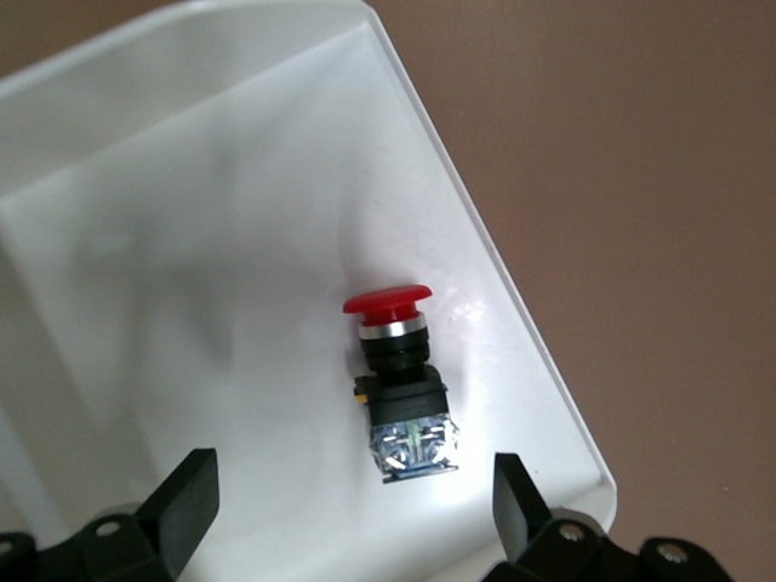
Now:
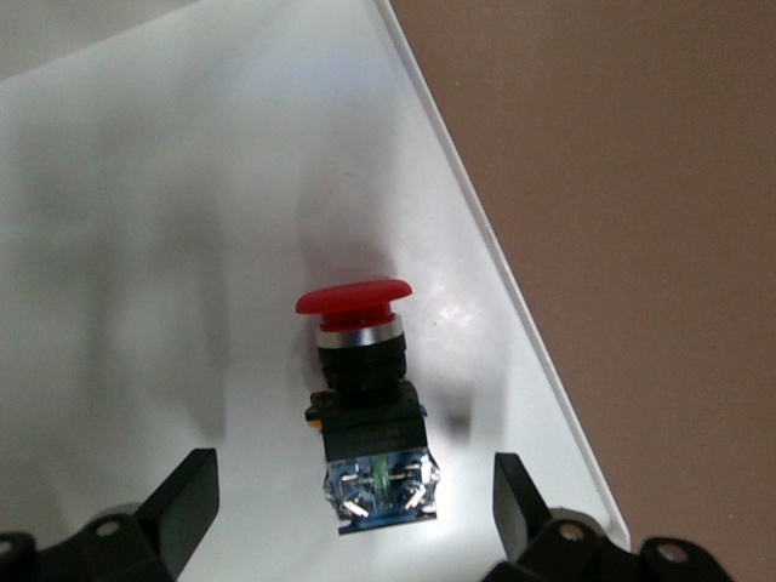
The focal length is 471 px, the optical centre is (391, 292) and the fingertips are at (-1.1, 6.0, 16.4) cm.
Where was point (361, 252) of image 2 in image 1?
[390, 264]
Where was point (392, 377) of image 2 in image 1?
[419, 360]
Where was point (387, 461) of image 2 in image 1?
[418, 424]
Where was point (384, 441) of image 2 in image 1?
[416, 409]
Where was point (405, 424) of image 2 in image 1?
[431, 397]
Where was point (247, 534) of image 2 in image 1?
[308, 485]
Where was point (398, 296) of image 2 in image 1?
[421, 297]
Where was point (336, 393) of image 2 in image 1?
[376, 375]
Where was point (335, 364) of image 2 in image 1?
[374, 351]
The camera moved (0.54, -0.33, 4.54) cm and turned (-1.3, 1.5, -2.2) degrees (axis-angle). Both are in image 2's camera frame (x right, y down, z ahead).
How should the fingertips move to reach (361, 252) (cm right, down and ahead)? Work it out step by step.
Same point in image 1: (390, 264)
Lens distortion: small
Corrected for the turn = (390, 264) rotated by (1.3, -1.5, 2.2) degrees = (379, 253)
Shift in x = 379 - 361 = 18 px
Pixels from centre = 379 - 391 = -12 px
Depth = (focal length * move right - pixels from centre * move ahead) / shift = (471 * 0.54 - (-12) * 4.54) / 18 = (254.34 - (-54.48)) / 18 = 308.82 / 18 = 17.2 cm
Right of the camera = (x - centre x) * depth / focal length = (361 - 391) * 17.2 / 471 = -1.1 cm
Down from the camera = (y - centre y) * depth / focal length = (252 - 292) * 17.2 / 471 = -1.5 cm
From the fingertips = (right, down, depth) - fingertips = (-1.1, -1.5, 17.2) - (-1.1, 6.0, 16.4) = (0.0, -7.5, 0.8) cm
Between the fingers? no
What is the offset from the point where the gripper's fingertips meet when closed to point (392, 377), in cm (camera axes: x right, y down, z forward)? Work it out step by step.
Same point in image 1: (419, 360)
Lens distortion: small
Corrected for the turn = (419, 360) rotated by (1.3, -1.5, 2.2) degrees = (404, 350)
Shift in y = 350 - 377 = -27 px
Pixels from centre = 350 - 292 = 58 px
Depth = (focal length * move down - pixels from centre * move ahead) / shift = (471 * (-0.33) - 58 * 4.54) / (-27) = (-155.43 - 263.32) / (-27) = -418.75 / (-27) = 15.5 cm
Right of the camera = (x - centre x) * depth / focal length = (392 - 391) * 15.5 / 471 = 0.0 cm
Down from the camera = (y - centre y) * depth / focal length = (377 - 292) * 15.5 / 471 = 2.8 cm
From the fingertips = (right, down, depth) - fingertips = (0.0, 2.8, 15.5) - (-1.1, 6.0, 16.4) = (1.1, -3.2, -0.9) cm
Between the fingers? no
